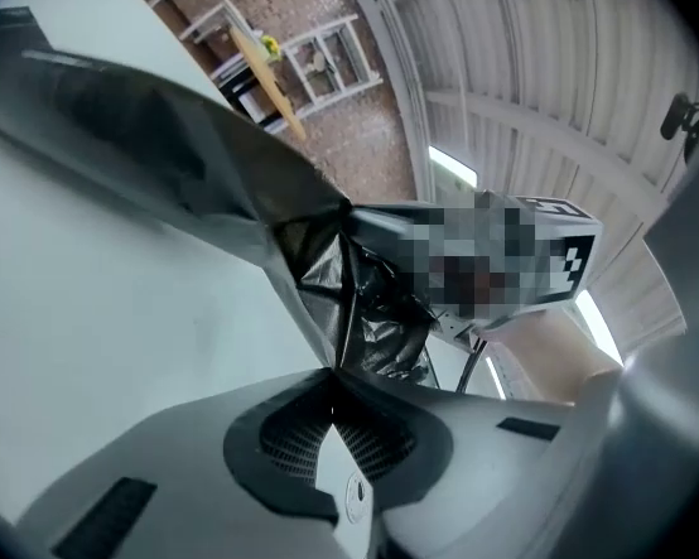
Which of the surface at [449, 165] and the surface at [497, 300] is at the greater distance from the camera?
the surface at [449, 165]
Depth-wise, how much farther is the surface at [348, 162] than the surface at [285, 135] in meters?
0.71 m
Quick one: depth of the surface at [432, 342] in meters?
5.33 m
In this photo, does the surface at [352, 181] lie less than 1.6 m from the point the shot was taken from? (Y/N)
N
At what distance from the camera does the surface at [294, 95] appear in meters?
2.22 m
